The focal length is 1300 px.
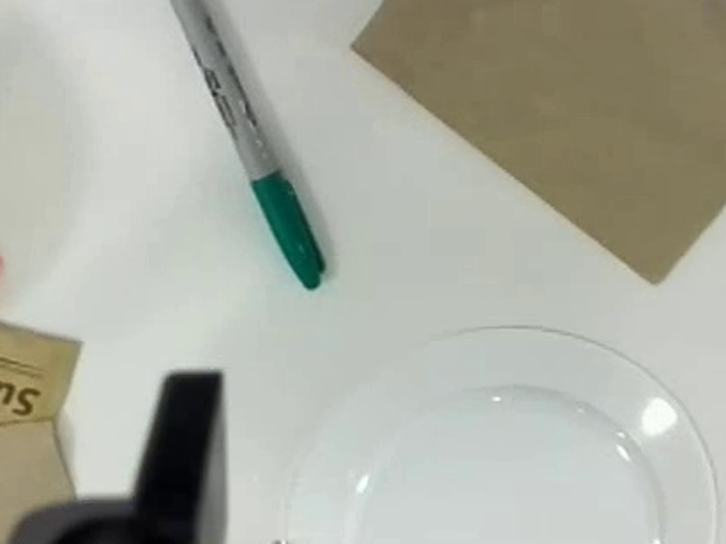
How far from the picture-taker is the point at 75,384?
1.765 feet

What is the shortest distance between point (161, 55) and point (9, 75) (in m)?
0.06

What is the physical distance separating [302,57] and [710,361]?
0.21 meters

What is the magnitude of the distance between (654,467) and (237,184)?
21.8 centimetres

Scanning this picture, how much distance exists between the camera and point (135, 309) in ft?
1.74

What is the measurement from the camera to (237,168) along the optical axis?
514mm

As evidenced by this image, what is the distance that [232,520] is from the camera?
1.838ft

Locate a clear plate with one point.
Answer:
(502, 518)

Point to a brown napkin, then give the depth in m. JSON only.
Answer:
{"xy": [589, 50], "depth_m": 0.505}

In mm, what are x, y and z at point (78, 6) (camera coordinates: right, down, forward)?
(-109, -102, 492)

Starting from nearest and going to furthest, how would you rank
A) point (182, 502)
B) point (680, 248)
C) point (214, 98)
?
1. point (182, 502)
2. point (214, 98)
3. point (680, 248)

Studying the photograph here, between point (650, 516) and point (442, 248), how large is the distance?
0.509ft

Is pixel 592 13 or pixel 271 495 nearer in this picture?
pixel 592 13

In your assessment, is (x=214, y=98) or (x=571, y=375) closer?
(x=214, y=98)

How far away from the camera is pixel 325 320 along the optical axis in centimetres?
53.6

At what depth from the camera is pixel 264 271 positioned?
528 millimetres

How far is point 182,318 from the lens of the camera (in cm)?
53.2

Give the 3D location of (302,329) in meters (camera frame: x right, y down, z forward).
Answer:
(-0.025, 0.024, 0.536)

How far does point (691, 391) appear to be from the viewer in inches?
21.93
